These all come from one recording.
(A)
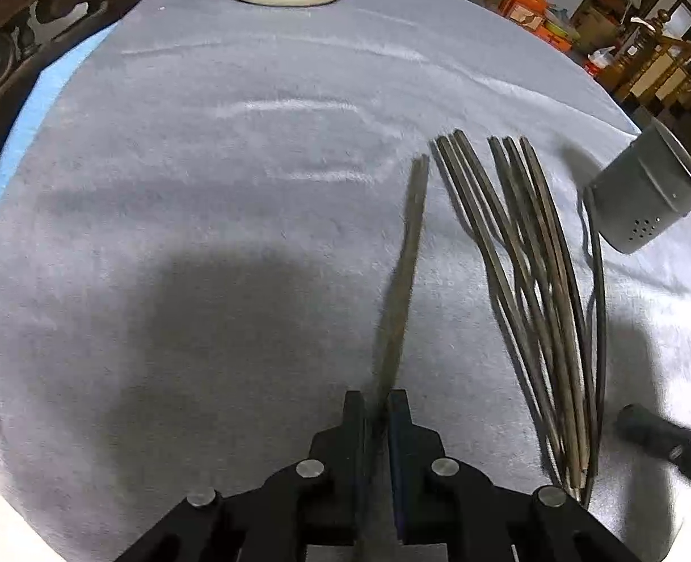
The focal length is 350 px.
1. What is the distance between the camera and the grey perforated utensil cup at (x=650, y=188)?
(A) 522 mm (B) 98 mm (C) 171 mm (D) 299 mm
(C) 171 mm
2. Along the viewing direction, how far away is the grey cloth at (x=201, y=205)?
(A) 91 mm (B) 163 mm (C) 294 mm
(B) 163 mm
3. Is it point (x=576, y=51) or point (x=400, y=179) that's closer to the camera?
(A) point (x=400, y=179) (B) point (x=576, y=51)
(A) point (x=400, y=179)
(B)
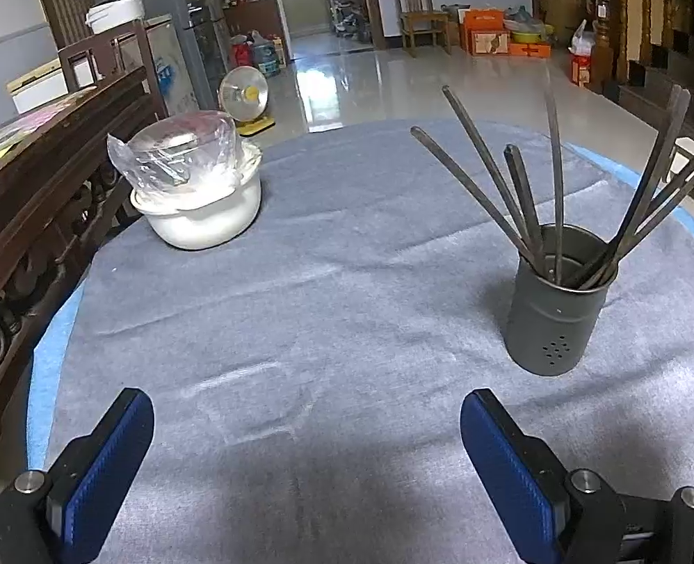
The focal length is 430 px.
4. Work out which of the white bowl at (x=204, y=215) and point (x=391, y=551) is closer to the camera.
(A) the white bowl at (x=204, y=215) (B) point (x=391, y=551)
(B) point (x=391, y=551)
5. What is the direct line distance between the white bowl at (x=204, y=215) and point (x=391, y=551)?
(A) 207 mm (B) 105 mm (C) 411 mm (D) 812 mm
(C) 411 mm
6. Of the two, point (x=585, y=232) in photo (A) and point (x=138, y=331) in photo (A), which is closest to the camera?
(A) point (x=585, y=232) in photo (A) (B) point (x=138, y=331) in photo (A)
(B) point (x=138, y=331) in photo (A)
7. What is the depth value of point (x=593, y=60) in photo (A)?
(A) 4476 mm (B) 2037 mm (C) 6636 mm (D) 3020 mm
(B) 2037 mm
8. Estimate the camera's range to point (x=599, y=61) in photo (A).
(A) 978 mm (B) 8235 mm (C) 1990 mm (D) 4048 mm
(C) 1990 mm
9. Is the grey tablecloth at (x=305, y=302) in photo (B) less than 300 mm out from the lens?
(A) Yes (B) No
(B) No
